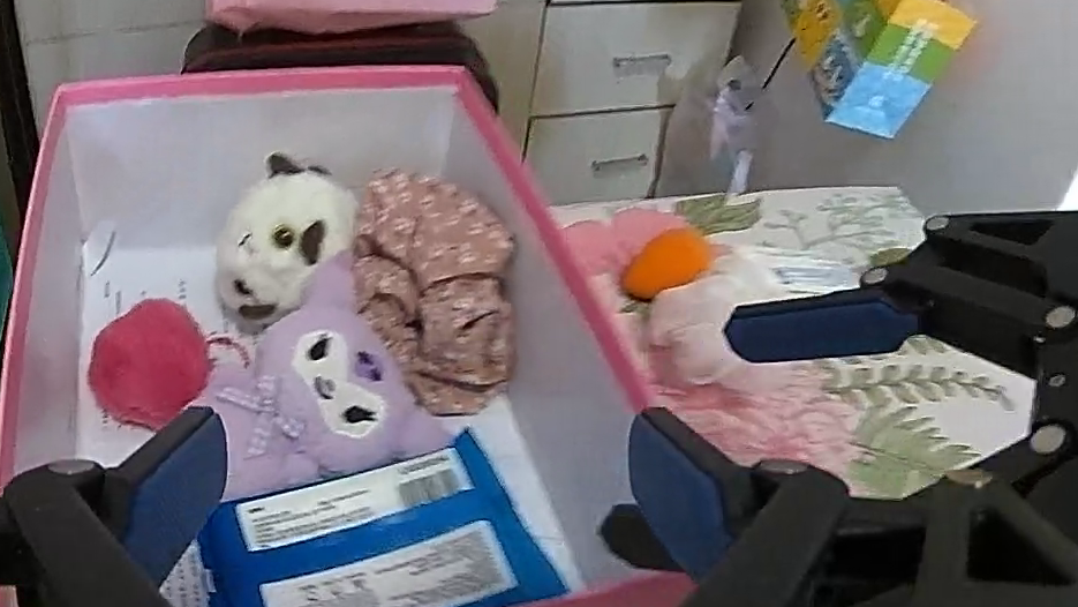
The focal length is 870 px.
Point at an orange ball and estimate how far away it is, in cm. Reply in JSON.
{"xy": [666, 261], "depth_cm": 45.7}
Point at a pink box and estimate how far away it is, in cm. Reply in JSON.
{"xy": [593, 341], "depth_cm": 30.3}
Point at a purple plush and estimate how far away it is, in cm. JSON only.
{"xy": [317, 392], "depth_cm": 34.5}
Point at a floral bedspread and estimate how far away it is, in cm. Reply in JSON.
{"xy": [859, 421], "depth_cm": 40.8}
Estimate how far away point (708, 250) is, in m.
0.460
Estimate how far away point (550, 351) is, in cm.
34.3
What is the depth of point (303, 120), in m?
0.425
